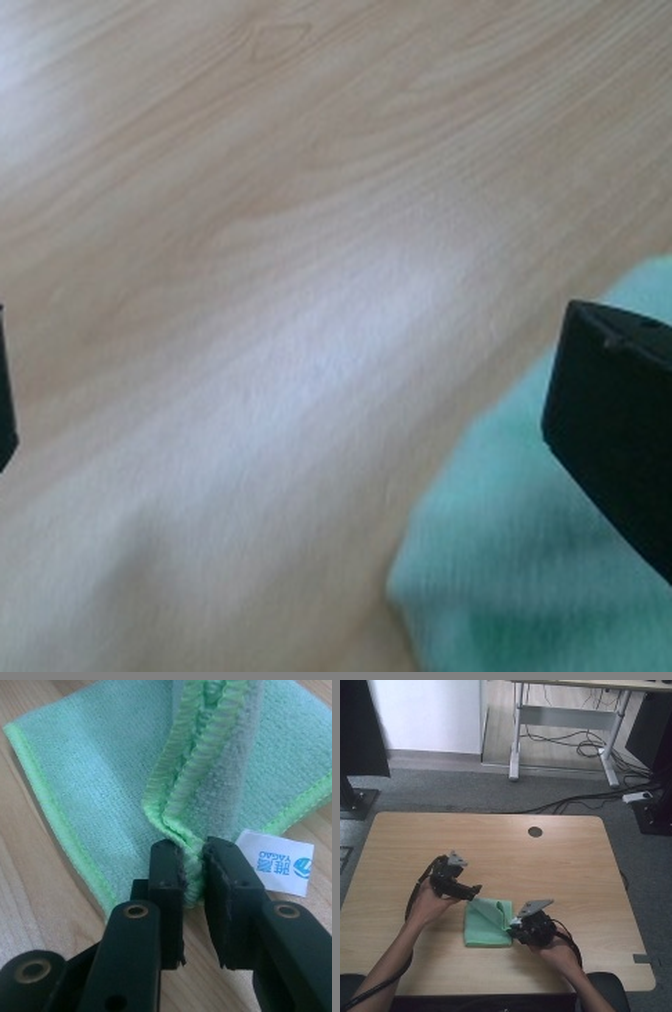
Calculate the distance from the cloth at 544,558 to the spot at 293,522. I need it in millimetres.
60
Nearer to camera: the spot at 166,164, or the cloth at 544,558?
cloth at 544,558
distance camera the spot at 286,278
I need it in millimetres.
183
